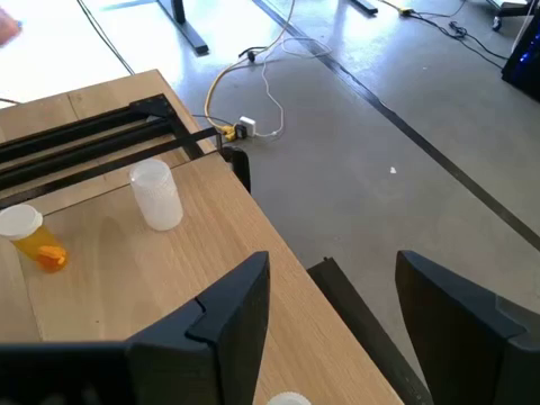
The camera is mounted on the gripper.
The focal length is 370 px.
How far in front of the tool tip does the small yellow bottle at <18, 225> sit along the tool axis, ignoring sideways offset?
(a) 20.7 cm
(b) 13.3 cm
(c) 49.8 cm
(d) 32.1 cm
b
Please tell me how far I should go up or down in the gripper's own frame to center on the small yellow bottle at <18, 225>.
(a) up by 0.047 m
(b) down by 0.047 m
b
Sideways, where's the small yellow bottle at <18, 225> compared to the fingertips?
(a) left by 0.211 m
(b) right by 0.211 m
a
